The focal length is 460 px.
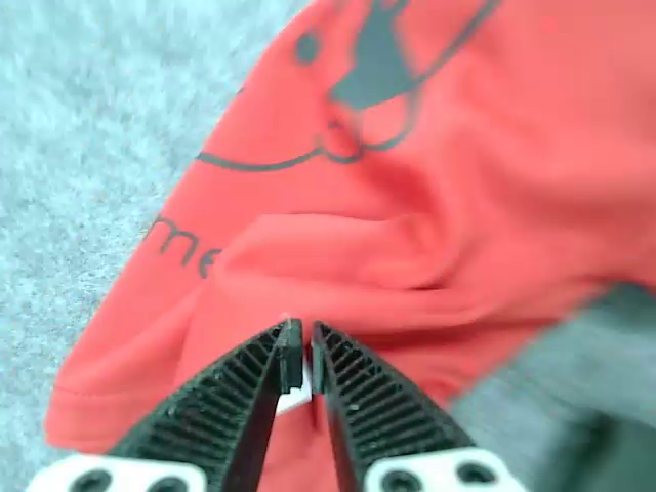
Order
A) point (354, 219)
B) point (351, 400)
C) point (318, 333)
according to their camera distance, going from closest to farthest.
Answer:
point (351, 400), point (318, 333), point (354, 219)

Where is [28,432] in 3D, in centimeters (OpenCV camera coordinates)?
(-11.0, 7.3, 17.8)

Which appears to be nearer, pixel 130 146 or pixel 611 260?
pixel 611 260

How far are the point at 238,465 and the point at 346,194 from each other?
9.0 cm

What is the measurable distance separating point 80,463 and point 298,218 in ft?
0.298

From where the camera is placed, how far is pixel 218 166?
155mm

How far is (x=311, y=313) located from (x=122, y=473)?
74 mm

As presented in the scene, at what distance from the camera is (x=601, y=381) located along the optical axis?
0.511ft

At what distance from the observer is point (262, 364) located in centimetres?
10.9

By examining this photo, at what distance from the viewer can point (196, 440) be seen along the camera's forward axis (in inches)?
3.27

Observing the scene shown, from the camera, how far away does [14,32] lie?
0.169 metres

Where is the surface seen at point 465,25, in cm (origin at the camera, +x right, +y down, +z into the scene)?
(4.6, -6.6, 14.4)

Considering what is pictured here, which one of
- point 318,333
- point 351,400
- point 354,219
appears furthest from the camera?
point 354,219

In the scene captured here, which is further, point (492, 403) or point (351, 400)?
point (492, 403)

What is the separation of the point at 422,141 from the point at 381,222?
0.027 meters

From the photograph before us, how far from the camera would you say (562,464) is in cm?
15.8

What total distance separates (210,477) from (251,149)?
0.343 feet

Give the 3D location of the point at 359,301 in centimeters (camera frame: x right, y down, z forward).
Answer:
(1.2, 1.8, 13.8)

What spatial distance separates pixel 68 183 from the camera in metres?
0.171

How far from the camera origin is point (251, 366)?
0.353 ft

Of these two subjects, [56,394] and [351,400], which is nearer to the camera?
[351,400]

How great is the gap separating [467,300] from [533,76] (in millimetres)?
70

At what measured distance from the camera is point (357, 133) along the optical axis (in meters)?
0.148
